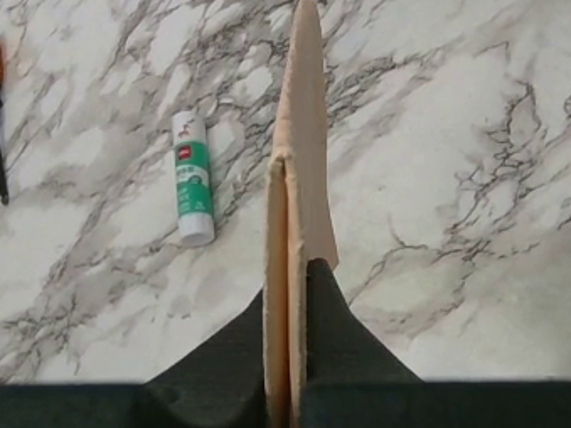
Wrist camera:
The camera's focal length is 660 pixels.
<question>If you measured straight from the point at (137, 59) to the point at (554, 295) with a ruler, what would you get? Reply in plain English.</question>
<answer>The actual distance between the point at (137, 59) and the point at (554, 295) is close to 13.4 in.</answer>
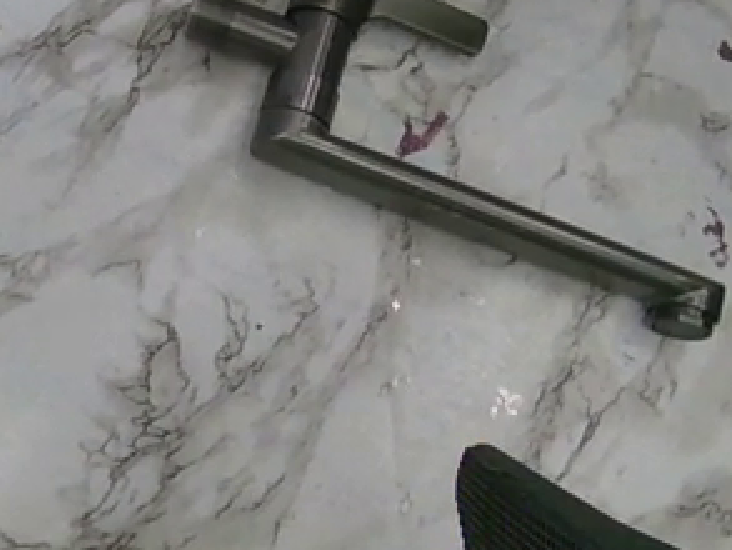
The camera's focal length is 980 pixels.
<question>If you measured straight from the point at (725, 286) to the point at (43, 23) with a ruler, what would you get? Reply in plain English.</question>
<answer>The actual distance between the point at (725, 286) and the point at (43, 23) is close to 11.6 in.</answer>
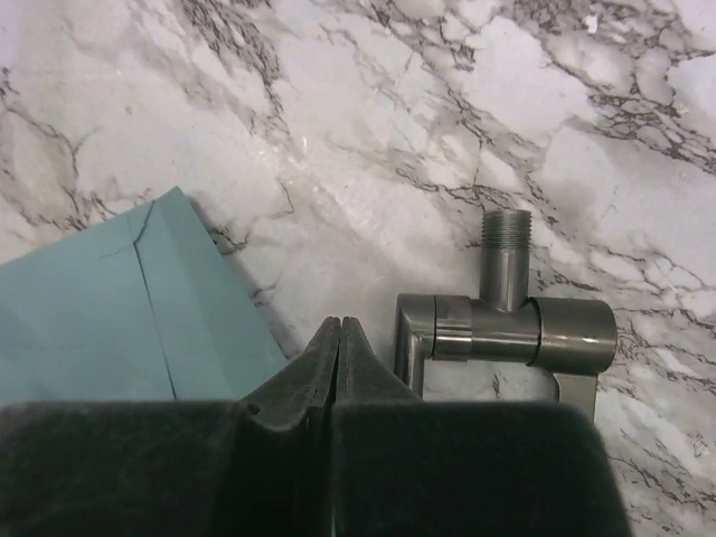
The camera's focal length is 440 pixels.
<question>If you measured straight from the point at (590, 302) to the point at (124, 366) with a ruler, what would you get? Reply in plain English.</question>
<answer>The actual distance between the point at (590, 302) and the point at (124, 366) is close to 8.2 in.</answer>
